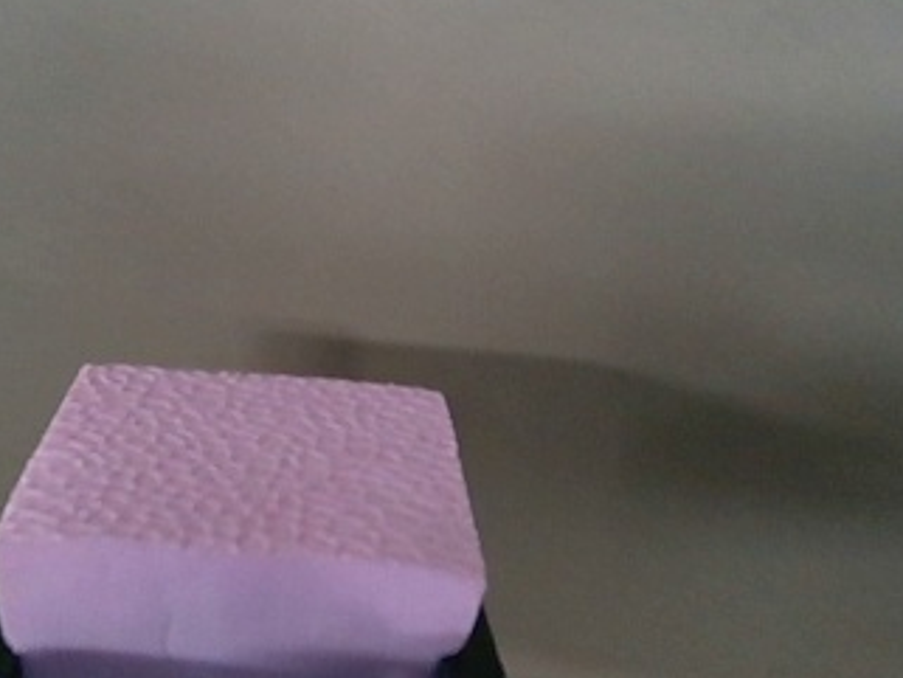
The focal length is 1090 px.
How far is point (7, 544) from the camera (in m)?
0.126
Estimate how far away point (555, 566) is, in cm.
23.5
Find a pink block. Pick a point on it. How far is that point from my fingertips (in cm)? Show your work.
Where the fingertips would meet: pixel (244, 657), depth: about 16.4 cm
Pink block: pixel (237, 572), depth: about 12.8 cm
Ahead = object depth - fingertip depth = 12.8 - 16.4 = -3.6 cm
Right of the fingertips: about 0.2 cm
Down from the fingertips: about -2.4 cm
Total distance = sqrt(ahead^2 + right^2 + down^2) = sqrt((-3.6)^2 + 0.2^2 + (-2.4)^2) = 4.3 cm
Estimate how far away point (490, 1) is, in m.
0.203
